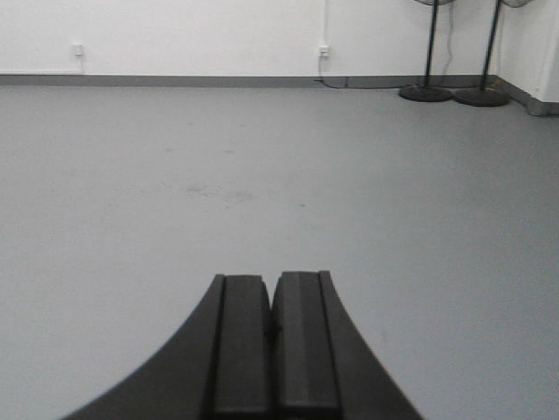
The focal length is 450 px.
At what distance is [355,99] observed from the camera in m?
3.28

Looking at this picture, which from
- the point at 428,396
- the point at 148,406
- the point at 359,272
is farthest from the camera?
the point at 359,272

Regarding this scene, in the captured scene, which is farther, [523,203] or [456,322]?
[523,203]

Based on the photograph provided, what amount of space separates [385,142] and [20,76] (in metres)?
3.03

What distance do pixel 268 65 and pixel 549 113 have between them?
1.99 meters

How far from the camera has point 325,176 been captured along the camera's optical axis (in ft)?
7.23

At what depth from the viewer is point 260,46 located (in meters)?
3.46

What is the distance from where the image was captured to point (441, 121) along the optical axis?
2869 millimetres

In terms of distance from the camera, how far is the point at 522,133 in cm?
266.2

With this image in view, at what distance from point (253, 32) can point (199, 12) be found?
427mm

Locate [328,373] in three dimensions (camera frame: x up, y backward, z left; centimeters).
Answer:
(-3.8, -10.8, -1.1)

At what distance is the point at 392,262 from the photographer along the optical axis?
1.61 metres

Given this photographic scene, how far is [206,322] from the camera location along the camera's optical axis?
124mm

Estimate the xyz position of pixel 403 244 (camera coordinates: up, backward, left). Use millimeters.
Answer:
(-128, -1707, -465)

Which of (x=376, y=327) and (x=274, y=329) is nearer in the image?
(x=274, y=329)

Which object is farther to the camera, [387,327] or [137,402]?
[387,327]

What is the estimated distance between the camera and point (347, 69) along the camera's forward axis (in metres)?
3.53

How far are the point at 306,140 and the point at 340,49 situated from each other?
1.23 meters

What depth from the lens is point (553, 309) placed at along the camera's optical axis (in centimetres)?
141.4

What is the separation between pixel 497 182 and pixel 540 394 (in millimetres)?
1199

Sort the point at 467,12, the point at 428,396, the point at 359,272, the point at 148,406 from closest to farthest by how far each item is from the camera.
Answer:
the point at 148,406, the point at 428,396, the point at 359,272, the point at 467,12

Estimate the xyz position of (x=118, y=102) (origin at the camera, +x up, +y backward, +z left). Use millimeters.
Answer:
(792, -3293, 1181)

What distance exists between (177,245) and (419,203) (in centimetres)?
103.4
